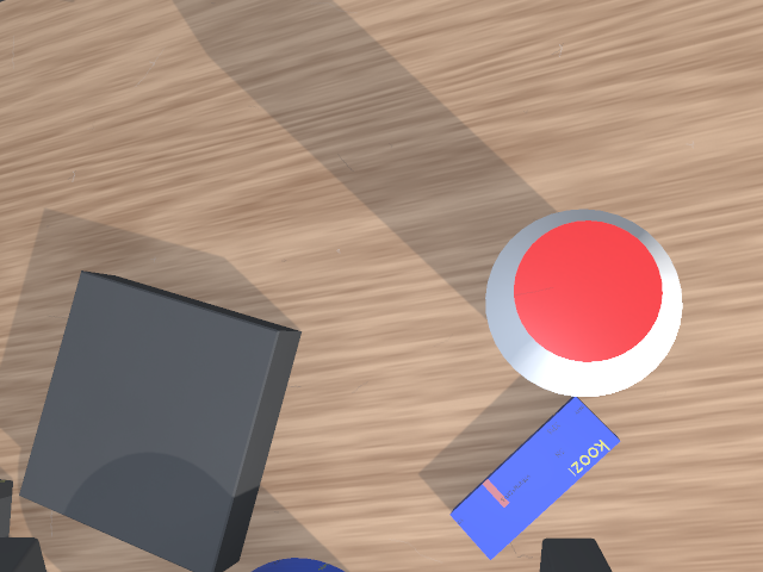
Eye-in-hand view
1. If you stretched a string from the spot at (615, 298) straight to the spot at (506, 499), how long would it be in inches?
5.7
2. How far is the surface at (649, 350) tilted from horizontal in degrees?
65
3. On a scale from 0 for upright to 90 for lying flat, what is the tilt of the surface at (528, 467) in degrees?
90
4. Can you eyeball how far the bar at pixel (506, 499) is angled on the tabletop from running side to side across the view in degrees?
44
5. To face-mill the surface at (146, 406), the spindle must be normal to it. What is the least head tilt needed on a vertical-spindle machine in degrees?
0
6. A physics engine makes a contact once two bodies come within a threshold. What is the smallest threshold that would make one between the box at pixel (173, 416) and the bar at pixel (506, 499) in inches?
3.4
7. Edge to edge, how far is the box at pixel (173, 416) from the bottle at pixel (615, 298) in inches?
3.7
